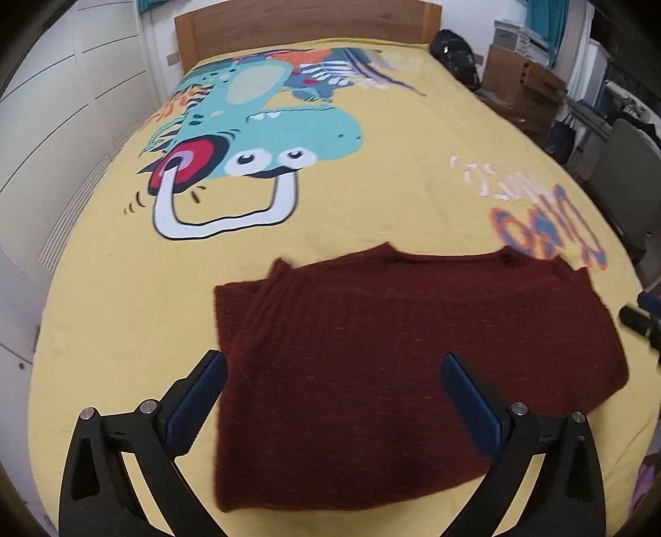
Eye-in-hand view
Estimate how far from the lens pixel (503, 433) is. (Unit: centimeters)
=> 5.1 cm
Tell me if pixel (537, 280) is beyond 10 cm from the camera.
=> yes
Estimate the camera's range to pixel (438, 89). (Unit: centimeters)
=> 73.9 cm
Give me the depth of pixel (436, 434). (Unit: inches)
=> 5.9 in
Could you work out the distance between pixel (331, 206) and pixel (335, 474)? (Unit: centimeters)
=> 29.9 cm
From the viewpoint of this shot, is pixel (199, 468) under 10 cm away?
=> no
